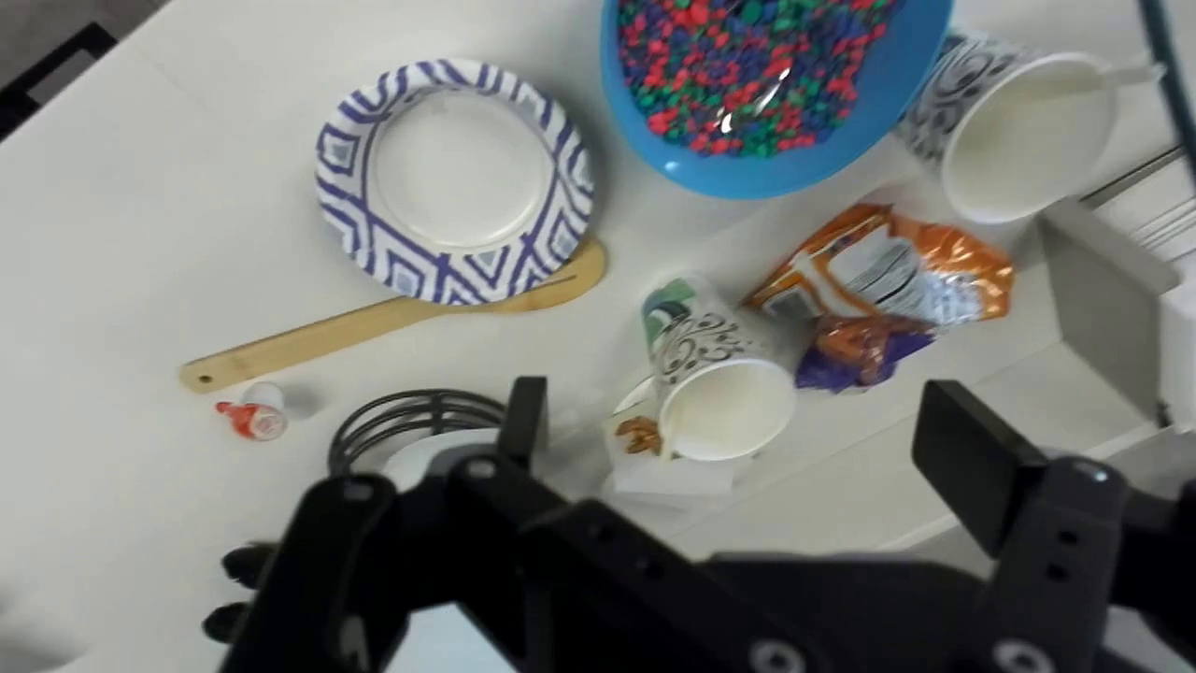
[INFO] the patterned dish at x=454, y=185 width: 0.148m.
